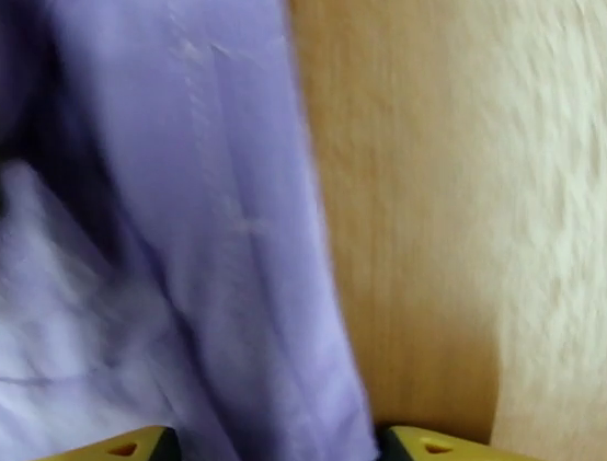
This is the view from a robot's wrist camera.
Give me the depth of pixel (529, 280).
0.080 metres
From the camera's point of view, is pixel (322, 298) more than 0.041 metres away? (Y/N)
Y
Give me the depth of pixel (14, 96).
0.086 metres
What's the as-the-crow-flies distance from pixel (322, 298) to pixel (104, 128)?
0.054 metres
